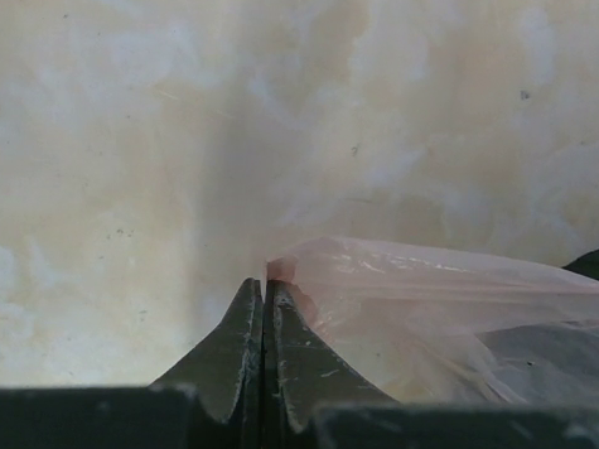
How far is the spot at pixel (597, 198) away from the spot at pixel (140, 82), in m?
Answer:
Roughly 0.170 metres.
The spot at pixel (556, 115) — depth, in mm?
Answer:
Approximately 192 millimetres.
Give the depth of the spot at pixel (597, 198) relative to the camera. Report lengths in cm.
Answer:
It's 21.0 centimetres away.
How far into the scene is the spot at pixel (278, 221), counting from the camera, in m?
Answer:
Approximately 0.164 metres.
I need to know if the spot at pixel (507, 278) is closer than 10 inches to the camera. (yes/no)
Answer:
yes
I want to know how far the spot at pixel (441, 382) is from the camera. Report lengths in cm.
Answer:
Depth: 20.3 centimetres.
